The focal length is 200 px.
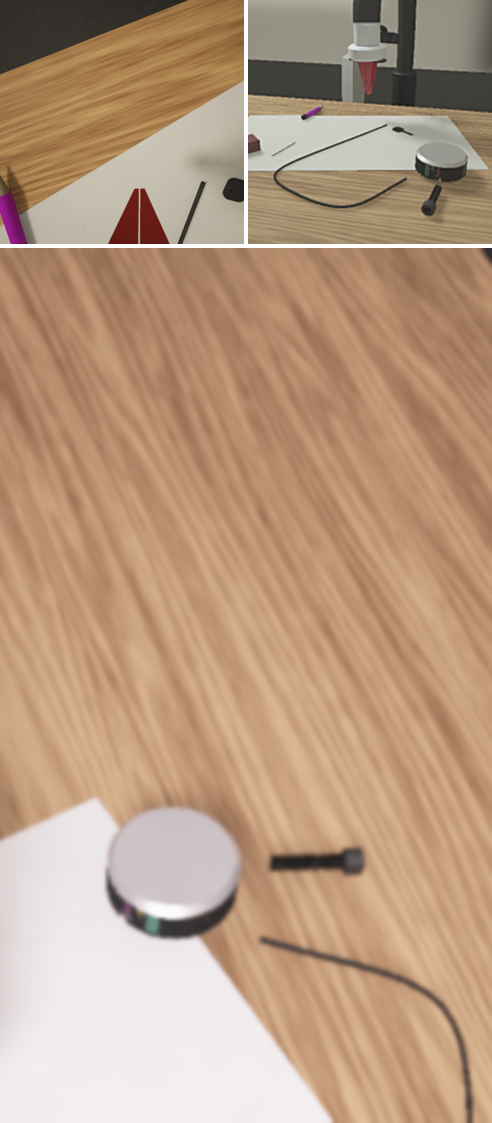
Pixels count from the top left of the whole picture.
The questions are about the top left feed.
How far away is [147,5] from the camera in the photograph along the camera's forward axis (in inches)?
33.37

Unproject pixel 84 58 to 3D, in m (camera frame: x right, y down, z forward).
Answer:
(-0.030, -0.052, 0.161)

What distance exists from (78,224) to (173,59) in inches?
7.14

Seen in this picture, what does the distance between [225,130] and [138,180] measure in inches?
3.61

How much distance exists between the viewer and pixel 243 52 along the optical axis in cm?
15.2

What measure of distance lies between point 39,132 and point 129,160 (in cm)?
8.4

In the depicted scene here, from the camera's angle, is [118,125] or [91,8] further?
[91,8]

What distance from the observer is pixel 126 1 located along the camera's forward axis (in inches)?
33.45

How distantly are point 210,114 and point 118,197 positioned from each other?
0.12 meters

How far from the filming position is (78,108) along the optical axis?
0.563 ft

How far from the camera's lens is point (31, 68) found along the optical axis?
0.17 m

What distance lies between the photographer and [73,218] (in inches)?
7.83

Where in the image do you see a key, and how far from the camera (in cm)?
(242,191), 17.8 cm

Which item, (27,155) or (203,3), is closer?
(203,3)

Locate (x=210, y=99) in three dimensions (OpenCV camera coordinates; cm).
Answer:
(7.6, -1.9, 16.3)

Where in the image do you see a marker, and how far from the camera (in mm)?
(8, 211), 186 mm

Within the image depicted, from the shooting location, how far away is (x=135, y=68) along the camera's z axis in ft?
0.53

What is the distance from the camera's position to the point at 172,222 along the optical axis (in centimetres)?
19.5

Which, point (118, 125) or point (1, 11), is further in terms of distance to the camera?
point (1, 11)
